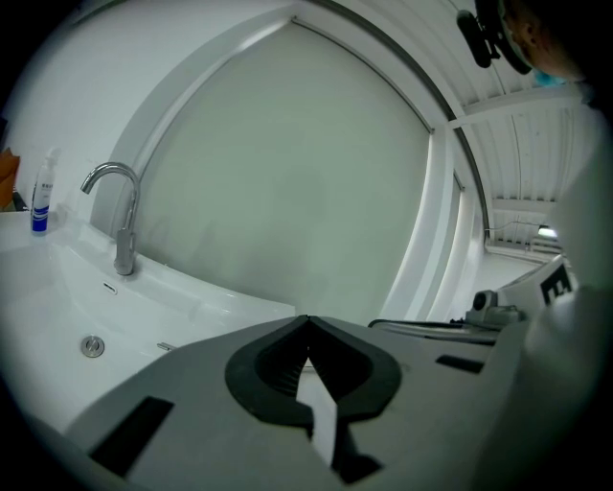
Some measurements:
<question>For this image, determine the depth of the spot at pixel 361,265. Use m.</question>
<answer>0.811 m</answer>
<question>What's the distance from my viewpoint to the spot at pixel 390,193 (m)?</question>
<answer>0.824 m</answer>
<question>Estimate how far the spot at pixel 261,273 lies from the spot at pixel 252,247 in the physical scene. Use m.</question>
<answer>0.122 m</answer>
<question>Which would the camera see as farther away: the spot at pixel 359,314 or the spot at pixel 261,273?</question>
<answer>the spot at pixel 359,314</answer>
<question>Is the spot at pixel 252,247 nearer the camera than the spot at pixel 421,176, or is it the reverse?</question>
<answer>the spot at pixel 252,247</answer>
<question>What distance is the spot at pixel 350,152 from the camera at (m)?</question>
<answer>0.683 m</answer>
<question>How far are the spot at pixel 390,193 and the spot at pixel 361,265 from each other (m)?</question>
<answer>0.500 m</answer>
